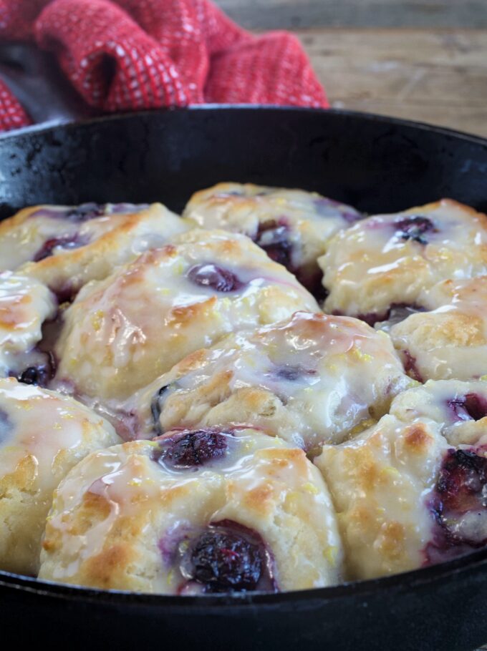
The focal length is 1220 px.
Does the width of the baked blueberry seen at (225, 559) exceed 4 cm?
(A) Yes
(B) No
(B) No
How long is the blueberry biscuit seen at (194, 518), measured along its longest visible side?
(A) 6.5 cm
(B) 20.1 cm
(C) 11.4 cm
(A) 6.5 cm
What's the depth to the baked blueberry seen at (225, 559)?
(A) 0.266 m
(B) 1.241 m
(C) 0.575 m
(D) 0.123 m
(A) 0.266 m
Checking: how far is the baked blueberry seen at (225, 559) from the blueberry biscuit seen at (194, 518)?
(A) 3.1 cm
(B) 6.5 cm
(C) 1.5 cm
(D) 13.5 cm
(C) 1.5 cm
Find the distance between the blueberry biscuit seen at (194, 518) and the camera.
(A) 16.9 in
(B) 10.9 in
(B) 10.9 in
